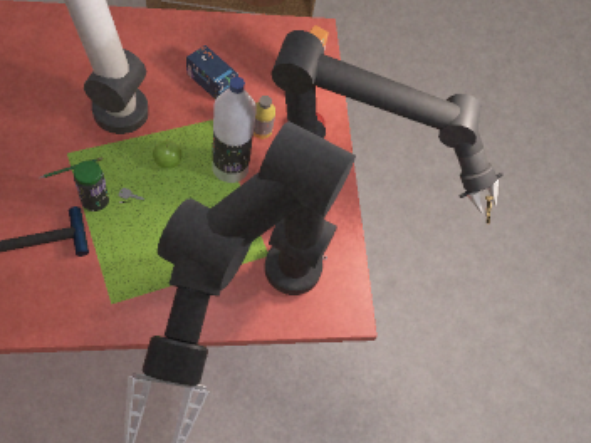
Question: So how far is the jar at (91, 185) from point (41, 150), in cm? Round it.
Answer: 24

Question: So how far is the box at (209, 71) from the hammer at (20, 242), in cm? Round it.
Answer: 60

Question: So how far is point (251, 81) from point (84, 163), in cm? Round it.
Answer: 52

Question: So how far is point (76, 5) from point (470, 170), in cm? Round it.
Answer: 86

